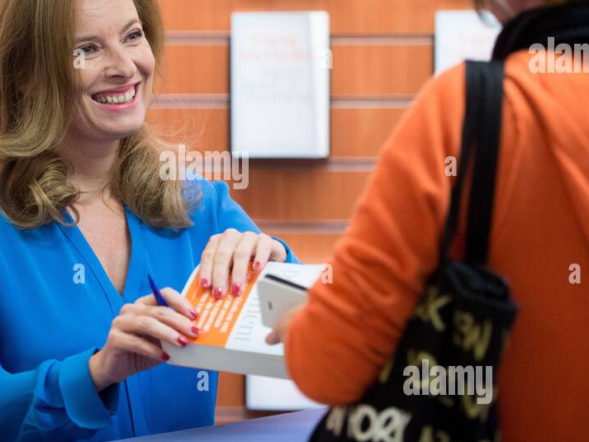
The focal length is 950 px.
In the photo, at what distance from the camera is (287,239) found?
12.4 ft

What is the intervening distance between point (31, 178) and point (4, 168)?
61 millimetres

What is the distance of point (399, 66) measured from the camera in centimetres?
377

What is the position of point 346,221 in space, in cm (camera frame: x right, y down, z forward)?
(20, 0, 379)

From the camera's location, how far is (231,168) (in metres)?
3.71

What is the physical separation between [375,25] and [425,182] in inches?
113

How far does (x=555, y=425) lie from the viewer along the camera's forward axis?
1057mm

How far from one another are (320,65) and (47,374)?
227cm

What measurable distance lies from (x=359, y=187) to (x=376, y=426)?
2.77 metres

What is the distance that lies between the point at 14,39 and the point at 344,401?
1283 millimetres

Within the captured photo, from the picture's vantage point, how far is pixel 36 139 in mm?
1949

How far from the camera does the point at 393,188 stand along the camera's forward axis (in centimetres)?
98

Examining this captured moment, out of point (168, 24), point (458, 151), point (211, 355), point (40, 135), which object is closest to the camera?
point (458, 151)

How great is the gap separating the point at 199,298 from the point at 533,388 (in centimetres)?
67

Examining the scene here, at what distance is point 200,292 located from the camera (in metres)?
1.60

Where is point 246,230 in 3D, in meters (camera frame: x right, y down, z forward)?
(-0.11, 0.02, 2.23)

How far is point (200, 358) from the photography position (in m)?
1.45

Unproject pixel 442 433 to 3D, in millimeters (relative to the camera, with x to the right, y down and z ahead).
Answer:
(152, 220, 1007)

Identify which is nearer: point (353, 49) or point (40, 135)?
point (40, 135)

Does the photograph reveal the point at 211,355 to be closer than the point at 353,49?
Yes

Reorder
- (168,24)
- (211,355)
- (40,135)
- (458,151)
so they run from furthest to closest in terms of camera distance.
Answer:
(168,24) → (40,135) → (211,355) → (458,151)

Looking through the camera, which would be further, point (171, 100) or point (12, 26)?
point (171, 100)

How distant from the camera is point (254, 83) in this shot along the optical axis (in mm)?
3650
